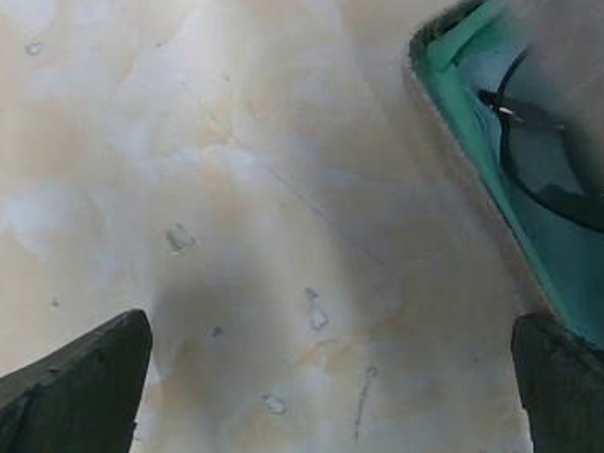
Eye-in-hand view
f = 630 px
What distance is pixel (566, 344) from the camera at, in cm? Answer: approx. 11.7 centimeters
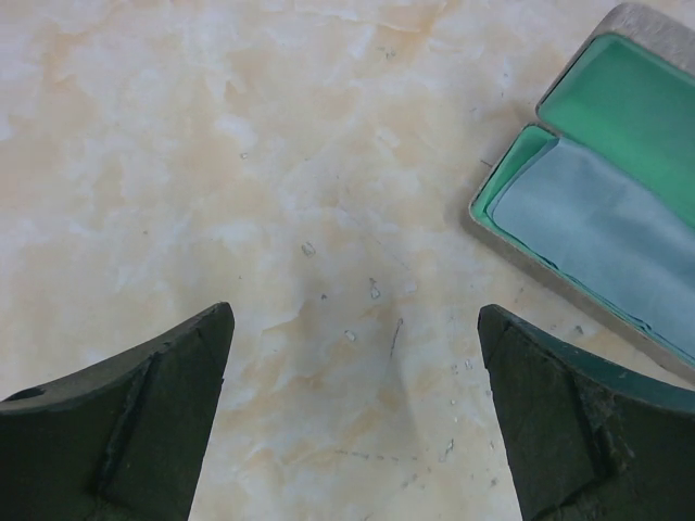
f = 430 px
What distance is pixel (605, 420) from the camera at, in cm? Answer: approx. 7.4 centimeters
